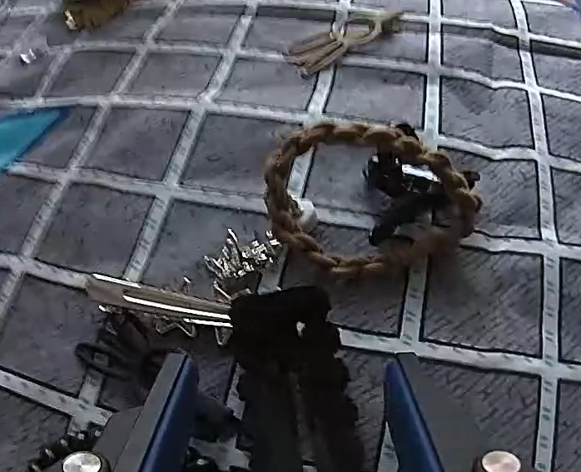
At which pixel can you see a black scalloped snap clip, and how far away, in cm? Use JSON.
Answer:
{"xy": [303, 438], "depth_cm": 12.4}

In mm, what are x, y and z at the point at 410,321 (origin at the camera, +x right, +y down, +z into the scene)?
(34, 24, 141)

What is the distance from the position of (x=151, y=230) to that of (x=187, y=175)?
0.080ft

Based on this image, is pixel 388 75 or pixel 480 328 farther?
pixel 388 75

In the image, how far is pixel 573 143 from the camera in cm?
17.2

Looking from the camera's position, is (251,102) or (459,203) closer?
(459,203)

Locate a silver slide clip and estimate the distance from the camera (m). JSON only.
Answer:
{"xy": [161, 300], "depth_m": 0.142}

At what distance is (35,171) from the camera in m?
0.183

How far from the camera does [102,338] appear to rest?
144 millimetres

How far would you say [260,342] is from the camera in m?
0.133

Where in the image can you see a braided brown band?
(369,196)

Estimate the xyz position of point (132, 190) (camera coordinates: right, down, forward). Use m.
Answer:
(-0.055, -0.016, 0.174)

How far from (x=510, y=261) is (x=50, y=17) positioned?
0.264 meters

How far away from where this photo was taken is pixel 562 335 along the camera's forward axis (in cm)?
13.4

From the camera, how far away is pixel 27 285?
0.512 ft

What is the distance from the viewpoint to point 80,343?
0.472 feet

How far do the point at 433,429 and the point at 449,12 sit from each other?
0.203m

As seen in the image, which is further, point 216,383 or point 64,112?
point 64,112

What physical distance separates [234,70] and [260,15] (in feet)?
0.137

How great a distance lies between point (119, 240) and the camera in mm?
163
